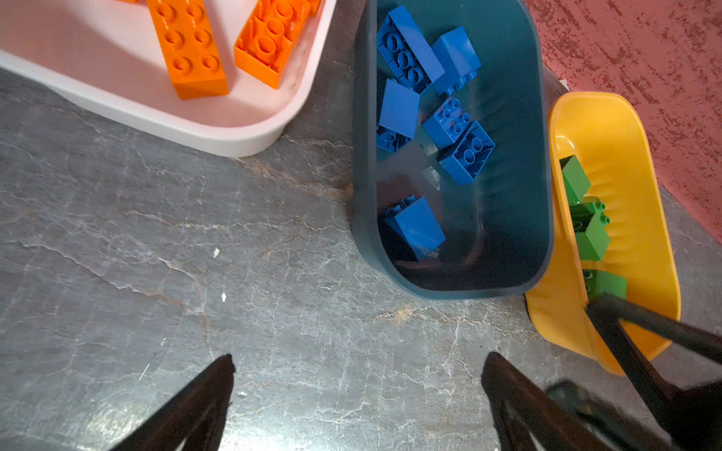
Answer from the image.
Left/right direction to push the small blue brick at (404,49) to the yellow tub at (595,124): right.
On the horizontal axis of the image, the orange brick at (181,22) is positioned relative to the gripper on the left.
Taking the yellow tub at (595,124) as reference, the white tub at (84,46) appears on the left side in the photo.
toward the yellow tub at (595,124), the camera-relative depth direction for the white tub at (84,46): farther
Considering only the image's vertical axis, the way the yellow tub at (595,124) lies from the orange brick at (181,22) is down.
